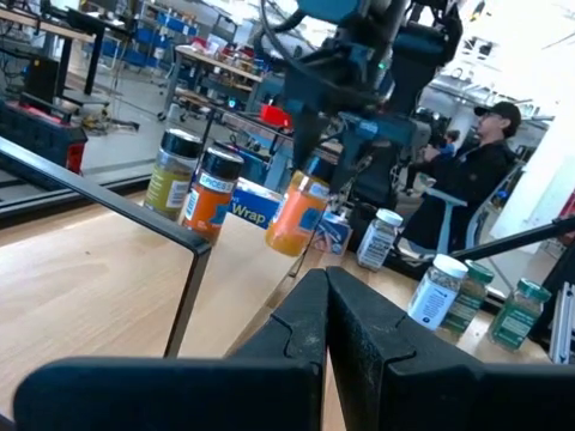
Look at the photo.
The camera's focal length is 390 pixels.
Which direction and how far sideways to align the fingertips with the black lid located at (182, 144)? Answer: 12.6 centimeters to the left.
What's the remaining forward stroke to the black lid located at (182, 144)? Answer: 33.8 centimeters.
